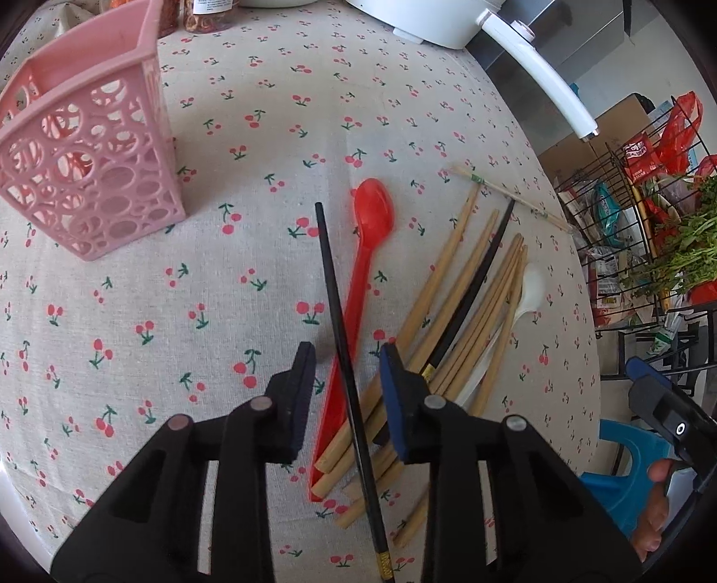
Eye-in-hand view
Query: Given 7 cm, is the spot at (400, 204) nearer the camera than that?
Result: no
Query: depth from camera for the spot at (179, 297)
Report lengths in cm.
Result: The camera is 11.6 cm from the spot at (179, 297).
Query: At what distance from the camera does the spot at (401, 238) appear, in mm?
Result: 165 mm, roughly.
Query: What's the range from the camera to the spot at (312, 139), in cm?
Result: Roughly 16.3 cm from the viewpoint.
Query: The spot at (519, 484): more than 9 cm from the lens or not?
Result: no
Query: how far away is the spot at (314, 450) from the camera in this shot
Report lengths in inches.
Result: Roughly 4.6 in from the viewpoint.
